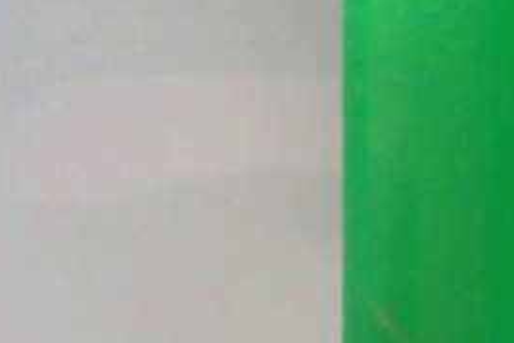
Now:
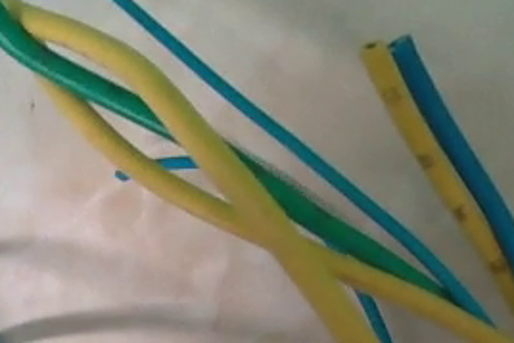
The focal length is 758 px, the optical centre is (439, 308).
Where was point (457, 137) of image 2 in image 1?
out of view
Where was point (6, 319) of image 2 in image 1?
out of view
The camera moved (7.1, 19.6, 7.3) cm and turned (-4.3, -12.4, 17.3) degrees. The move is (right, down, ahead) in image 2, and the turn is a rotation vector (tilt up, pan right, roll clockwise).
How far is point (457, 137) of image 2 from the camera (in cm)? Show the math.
Match in image 1: out of view, so can't triangulate
Estimated depth: about 10.1 cm
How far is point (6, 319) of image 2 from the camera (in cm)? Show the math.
Match in image 1: out of view, so can't triangulate
Estimated depth: about 13.1 cm
